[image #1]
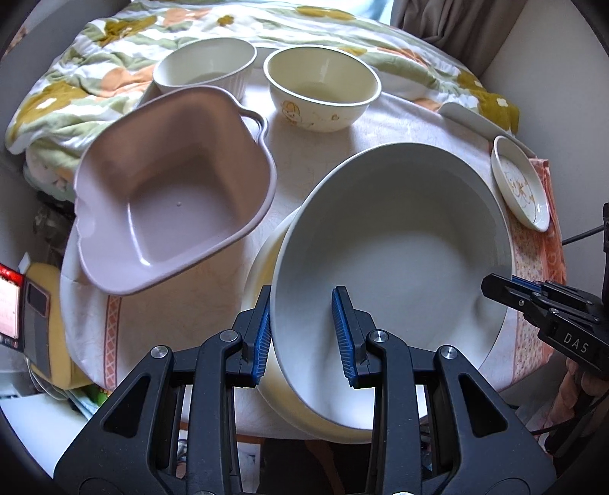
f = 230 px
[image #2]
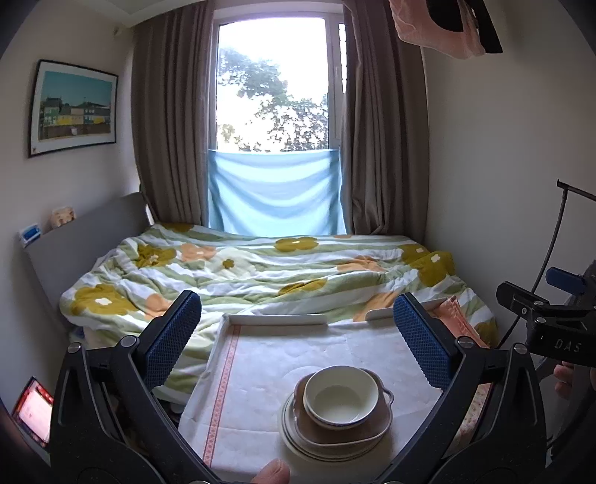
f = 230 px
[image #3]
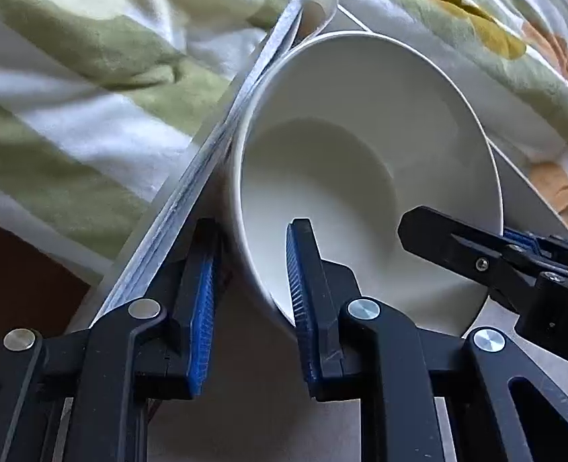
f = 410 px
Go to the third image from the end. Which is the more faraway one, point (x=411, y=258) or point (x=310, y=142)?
point (x=310, y=142)
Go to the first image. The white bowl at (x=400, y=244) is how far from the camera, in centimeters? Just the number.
14.0
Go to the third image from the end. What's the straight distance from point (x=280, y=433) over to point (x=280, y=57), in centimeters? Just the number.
34.2
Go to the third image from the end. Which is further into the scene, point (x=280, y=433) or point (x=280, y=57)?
point (x=280, y=57)
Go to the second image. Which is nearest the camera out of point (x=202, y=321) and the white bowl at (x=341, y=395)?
white bowl at (x=341, y=395)
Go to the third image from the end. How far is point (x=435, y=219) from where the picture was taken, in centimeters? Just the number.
14.8
